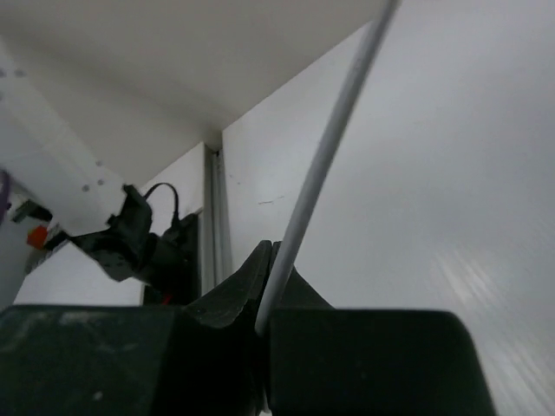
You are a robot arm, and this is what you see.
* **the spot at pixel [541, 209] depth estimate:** 25.8 cm
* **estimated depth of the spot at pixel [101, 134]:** 62.6 cm
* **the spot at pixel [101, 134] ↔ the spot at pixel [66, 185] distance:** 35.7 cm
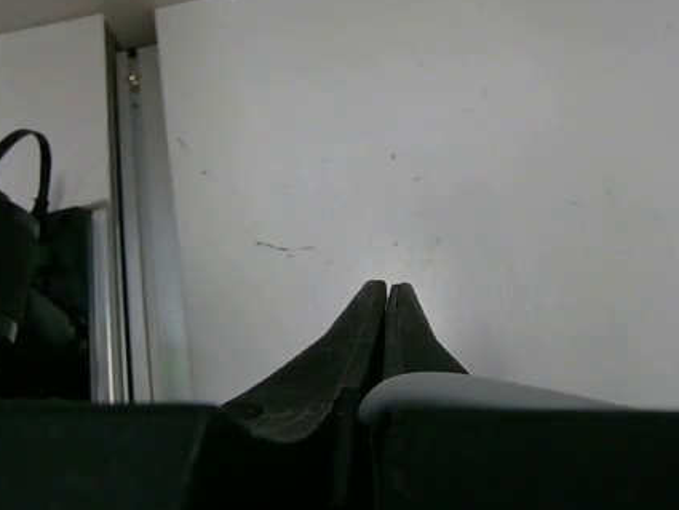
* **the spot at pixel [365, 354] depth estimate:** 9.9 cm
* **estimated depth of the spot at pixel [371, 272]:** 41.8 cm
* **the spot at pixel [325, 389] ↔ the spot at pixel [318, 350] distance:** 1.7 cm
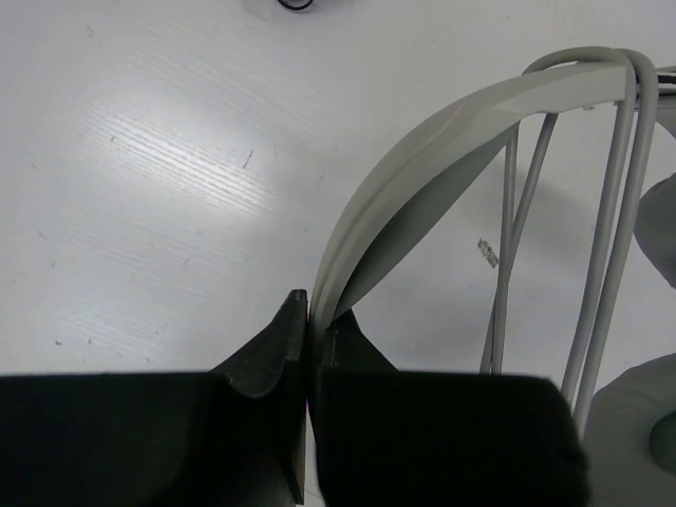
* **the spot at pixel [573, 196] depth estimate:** 40.1 cm
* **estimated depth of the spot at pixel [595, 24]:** 37.8 cm
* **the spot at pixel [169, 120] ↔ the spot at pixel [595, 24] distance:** 39.1 cm
